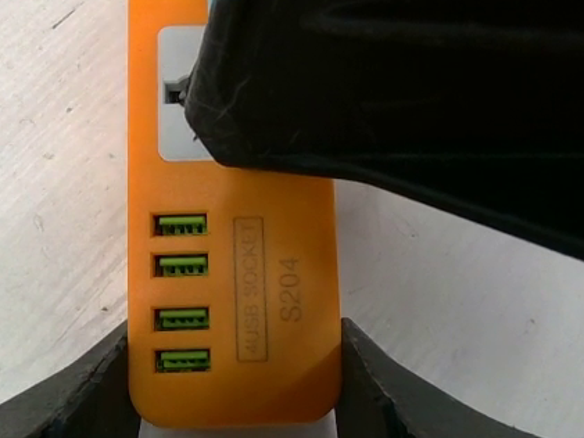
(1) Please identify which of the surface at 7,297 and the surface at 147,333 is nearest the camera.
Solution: The surface at 147,333
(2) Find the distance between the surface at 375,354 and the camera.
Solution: 11.4 centimeters
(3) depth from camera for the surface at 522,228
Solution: 6.0 centimeters
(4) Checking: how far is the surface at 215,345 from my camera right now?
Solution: 11.9 centimeters
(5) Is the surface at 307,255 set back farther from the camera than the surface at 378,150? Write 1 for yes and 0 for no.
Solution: 1
